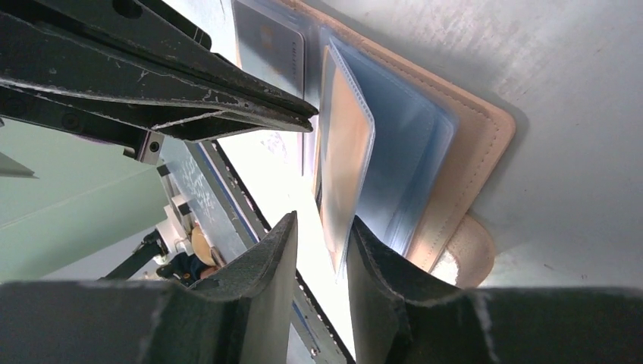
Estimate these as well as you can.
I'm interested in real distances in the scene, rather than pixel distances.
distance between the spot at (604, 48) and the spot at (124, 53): 14.3 cm
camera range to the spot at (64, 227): 150.5 cm
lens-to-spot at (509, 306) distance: 3.2 cm
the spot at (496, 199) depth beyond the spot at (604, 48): 3.6 cm
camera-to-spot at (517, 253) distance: 10.6 cm
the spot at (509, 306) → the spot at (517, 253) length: 8.7 cm
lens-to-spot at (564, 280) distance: 9.6 cm
